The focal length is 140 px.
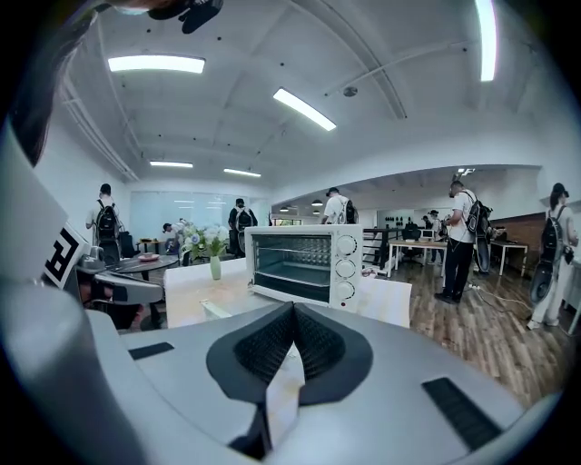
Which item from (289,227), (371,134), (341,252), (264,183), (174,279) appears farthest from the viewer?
(264,183)

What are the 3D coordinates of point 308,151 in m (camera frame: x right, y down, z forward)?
(0.462, -2.754, 4.120)

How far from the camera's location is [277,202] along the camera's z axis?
5676 mm

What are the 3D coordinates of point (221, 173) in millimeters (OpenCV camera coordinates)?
(-2890, -2395, 4796)

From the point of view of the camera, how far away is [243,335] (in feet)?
0.21

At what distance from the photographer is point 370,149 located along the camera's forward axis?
2783mm

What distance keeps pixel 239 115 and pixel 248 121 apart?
0.30 m

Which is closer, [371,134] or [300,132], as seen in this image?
[371,134]

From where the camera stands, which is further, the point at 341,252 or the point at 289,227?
the point at 289,227

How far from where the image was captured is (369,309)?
1.301 ft

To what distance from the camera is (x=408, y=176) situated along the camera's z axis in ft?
8.48

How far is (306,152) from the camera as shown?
13.746 ft

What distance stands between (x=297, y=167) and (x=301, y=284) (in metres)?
4.87

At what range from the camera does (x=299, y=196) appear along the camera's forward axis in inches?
187.57

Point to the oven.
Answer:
[304,264]

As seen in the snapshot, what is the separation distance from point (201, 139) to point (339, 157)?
4.26 m

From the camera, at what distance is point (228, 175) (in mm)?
4954

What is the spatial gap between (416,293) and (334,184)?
3.23 metres
